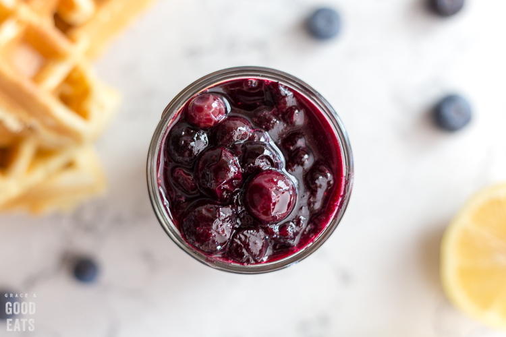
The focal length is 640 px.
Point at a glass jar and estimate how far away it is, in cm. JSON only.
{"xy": [173, 115], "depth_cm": 21.4}
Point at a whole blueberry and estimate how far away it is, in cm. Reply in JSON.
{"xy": [453, 112], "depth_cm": 26.9}
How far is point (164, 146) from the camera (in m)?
0.21
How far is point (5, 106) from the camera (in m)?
0.24
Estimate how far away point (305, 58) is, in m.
0.27
